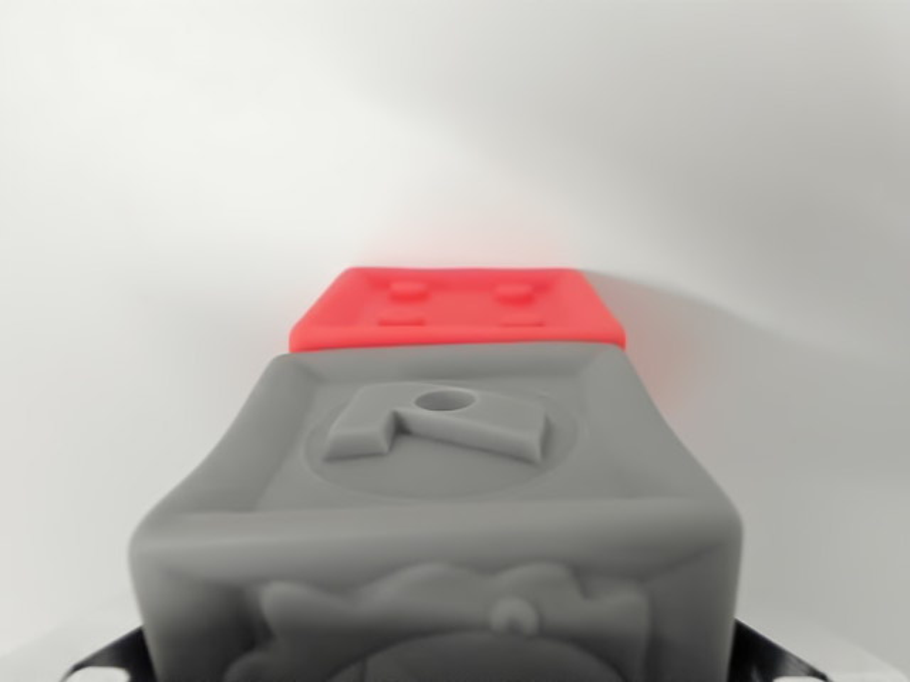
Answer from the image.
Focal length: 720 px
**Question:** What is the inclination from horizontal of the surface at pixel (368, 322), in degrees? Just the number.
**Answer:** 87

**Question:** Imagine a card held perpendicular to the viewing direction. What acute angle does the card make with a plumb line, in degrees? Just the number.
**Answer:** 74

